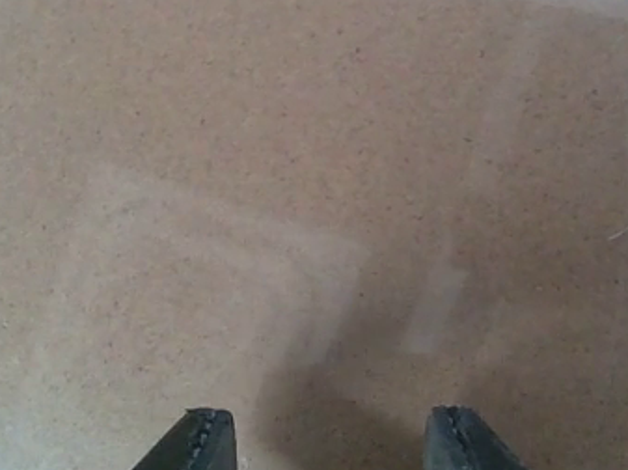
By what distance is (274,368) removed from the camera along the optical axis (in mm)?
106

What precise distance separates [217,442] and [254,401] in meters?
0.016

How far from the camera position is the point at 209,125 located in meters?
0.110

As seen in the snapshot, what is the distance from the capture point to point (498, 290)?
97 mm

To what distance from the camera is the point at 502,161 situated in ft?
0.320

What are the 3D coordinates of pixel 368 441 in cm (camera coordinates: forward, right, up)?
(10.2, 0.7, -2.8)

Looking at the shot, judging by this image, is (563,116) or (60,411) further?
(60,411)

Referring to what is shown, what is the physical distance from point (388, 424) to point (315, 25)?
0.057 m

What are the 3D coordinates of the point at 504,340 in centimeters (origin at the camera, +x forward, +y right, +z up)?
(9.7, 2.5, -1.4)

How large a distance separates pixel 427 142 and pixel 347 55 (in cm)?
1.7

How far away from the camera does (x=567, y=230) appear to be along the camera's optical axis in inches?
3.74

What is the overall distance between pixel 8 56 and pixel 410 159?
70 millimetres

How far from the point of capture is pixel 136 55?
113mm

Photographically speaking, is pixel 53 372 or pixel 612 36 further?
pixel 53 372

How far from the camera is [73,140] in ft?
0.381

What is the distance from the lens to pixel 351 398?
103 mm

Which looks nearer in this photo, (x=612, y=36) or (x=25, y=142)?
(x=612, y=36)

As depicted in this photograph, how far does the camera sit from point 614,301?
9.3 centimetres

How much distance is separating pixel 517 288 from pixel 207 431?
4.4 cm

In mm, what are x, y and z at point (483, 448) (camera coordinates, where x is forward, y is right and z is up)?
(80, 18, -23)
